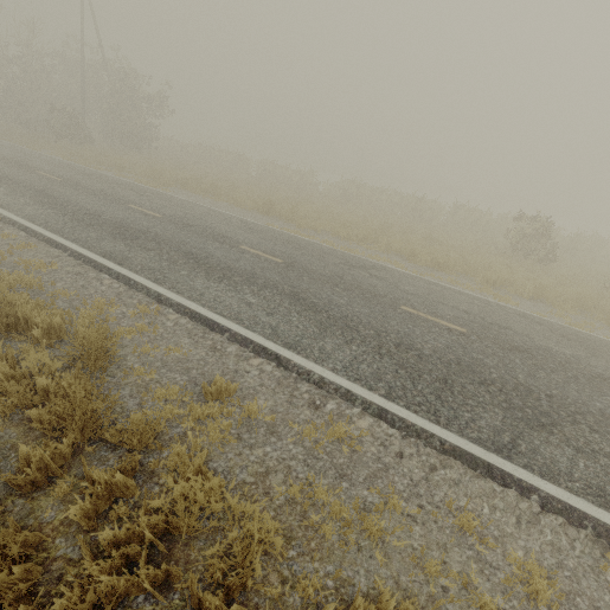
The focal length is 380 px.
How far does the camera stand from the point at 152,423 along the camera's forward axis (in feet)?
13.1

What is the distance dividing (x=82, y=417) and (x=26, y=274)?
5148 millimetres

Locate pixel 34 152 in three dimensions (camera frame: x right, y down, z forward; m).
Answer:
(-14.67, -8.21, 21.73)

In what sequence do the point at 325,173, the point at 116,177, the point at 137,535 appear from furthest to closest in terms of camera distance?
the point at 325,173 > the point at 116,177 > the point at 137,535

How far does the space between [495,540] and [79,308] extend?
271 inches

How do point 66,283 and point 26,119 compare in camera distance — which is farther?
point 26,119

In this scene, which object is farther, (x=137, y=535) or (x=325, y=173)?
(x=325, y=173)

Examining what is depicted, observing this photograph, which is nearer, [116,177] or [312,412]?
[312,412]

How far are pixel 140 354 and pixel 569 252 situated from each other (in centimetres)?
2366

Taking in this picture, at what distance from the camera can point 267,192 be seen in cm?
2396

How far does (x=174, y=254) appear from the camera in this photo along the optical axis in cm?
952

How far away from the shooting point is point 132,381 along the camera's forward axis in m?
5.04

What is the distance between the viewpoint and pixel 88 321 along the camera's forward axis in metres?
5.93

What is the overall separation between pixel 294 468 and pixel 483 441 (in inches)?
101

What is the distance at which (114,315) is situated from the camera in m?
6.64

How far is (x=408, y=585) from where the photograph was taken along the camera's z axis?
307 centimetres

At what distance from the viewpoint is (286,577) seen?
9.80 ft

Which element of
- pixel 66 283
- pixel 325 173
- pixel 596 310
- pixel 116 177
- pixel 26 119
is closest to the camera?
pixel 66 283

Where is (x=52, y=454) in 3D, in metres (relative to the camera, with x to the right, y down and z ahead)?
(-2.39, 1.43, 3.56)
